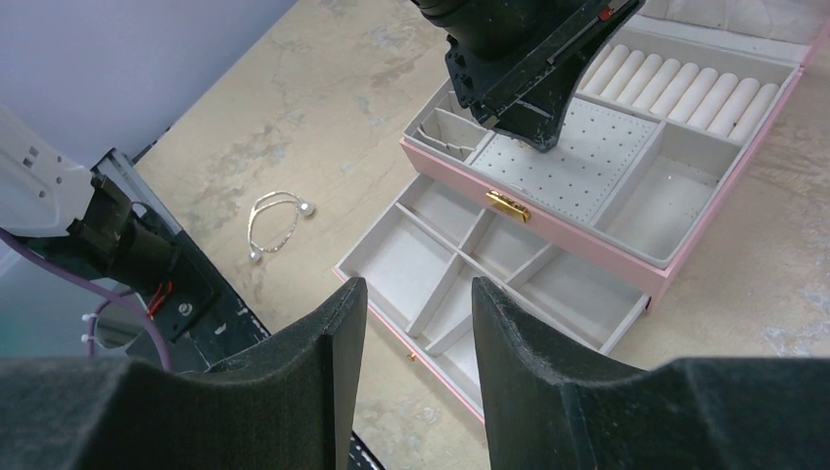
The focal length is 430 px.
Ignoring left-right and up-down, how far ahead of the fingers along the gripper's pointing direction is the box lid located at (x=767, y=28), in metres? A rough figure will do. Return JSON.
=> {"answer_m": 0.21}
What distance is the pink jewelry box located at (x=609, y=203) from the robot's fingertips, in metres? A rough figure will do. Return JSON.
=> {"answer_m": 0.18}
Give the lateral move that would center the gripper on the box lid located at (x=767, y=28). Answer in metres. A rough figure will do. Return JSON. Count left as positive.
=> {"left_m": -0.23}
